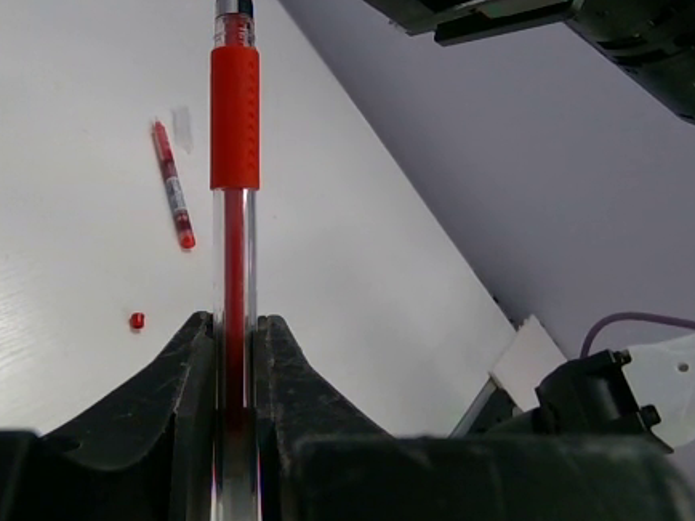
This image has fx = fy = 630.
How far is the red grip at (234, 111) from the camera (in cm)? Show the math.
Actual size ≈ 3.0 cm
Opposite edges: (234, 45), (234, 188)
Size in the image = 188 - 45 = 143 px
Depth = focal length * actual size / size in the image = 630 * 3.0 / 143 = 13.2 cm
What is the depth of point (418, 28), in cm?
17.6
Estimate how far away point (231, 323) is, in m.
0.126
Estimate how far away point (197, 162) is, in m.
0.512
